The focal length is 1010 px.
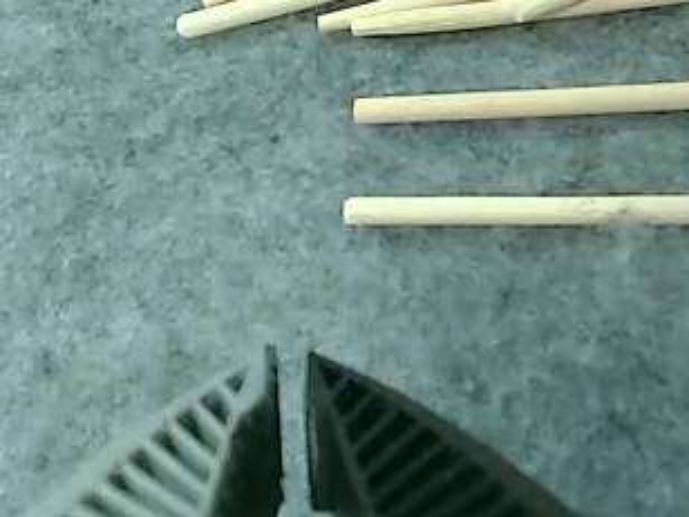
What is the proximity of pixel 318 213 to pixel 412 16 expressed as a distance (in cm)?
4.9

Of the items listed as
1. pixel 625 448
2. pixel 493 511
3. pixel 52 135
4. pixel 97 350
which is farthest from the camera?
pixel 52 135

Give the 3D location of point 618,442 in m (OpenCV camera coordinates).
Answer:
(0.047, 0.031, 0.172)

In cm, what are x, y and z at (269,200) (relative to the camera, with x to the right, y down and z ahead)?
(-1.5, -1.2, 20.7)

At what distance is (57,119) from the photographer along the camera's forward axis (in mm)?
227

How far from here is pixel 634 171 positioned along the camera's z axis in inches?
7.64

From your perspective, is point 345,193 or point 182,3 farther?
point 182,3

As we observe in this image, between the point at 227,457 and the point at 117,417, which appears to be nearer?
the point at 227,457

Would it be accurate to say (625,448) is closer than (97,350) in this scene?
Yes

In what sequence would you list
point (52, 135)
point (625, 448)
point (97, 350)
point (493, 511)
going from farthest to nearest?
point (52, 135), point (97, 350), point (625, 448), point (493, 511)

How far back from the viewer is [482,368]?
182 millimetres

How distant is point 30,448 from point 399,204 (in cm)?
8.2

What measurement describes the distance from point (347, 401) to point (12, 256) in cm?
11.5

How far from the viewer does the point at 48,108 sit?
229 millimetres

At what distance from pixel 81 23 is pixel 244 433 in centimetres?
15.5

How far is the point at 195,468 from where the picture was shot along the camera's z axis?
0.106 meters

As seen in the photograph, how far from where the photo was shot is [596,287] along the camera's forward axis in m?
0.185

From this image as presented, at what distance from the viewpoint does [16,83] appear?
0.234 meters

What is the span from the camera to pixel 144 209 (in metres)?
0.212

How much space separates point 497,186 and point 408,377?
43 mm

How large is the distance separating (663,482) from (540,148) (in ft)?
0.225

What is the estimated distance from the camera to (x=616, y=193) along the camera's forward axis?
0.192 metres

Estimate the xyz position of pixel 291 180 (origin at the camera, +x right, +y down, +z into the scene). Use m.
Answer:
(-0.011, -0.016, 0.208)
